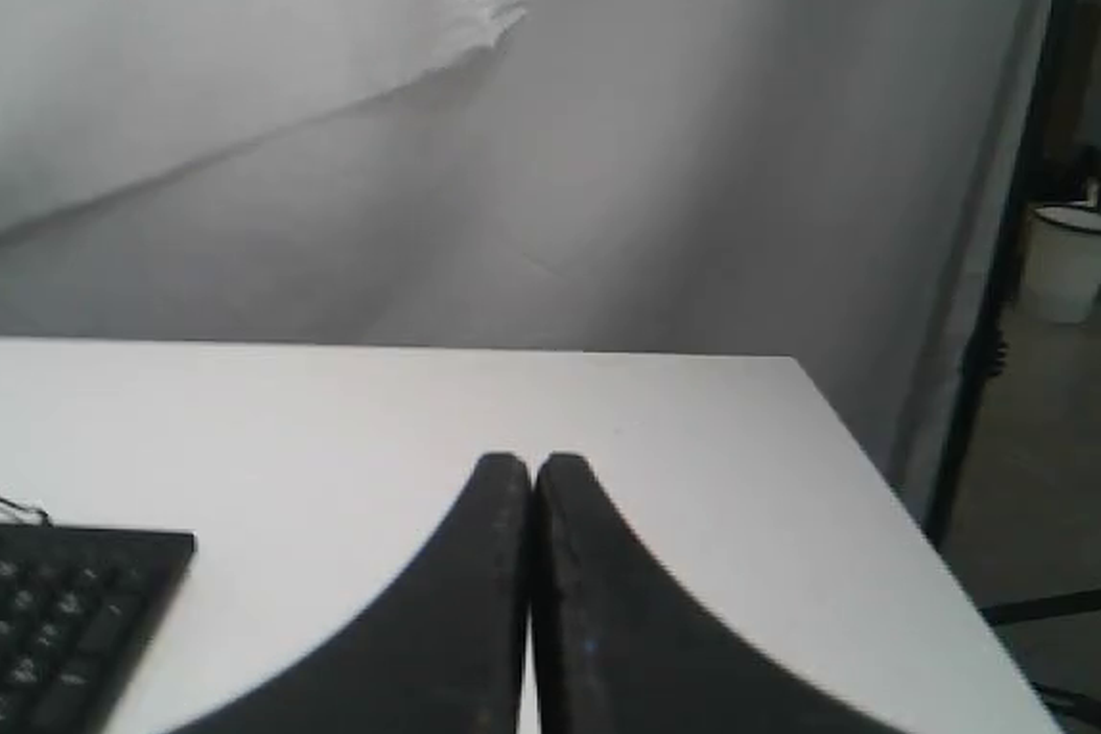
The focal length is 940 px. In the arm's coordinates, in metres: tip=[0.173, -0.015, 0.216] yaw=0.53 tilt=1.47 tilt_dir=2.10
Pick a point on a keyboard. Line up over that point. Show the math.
Keyboard: pixel (33, 621)
Spot straight below the gripper: below the picture
Gap right in the picture: about -0.192 m
Gap up in the picture: about 0.213 m
Picture right, in the arm's axes = (cos(yaw), sin(yaw)) = (cos(0.53), sin(0.53)) = (0.863, 0.506)
Picture up, in the arm's axes = (-sin(yaw), cos(yaw)) = (-0.506, 0.863)
Move = gap right * picture right + gap up * picture up = -0.192 * (0.863, 0.506) + 0.213 * (-0.506, 0.863) = (-0.273, 0.087) m
Goal = tip + move = (0.173, -0.015) + (-0.273, 0.087) = (-0.100, 0.072) m
Distance to move = sqrt((-0.273)^2 + 0.087^2) = 0.287 m
Already lined up (within 0.02 m)? 0.287 >= 0.02, so no
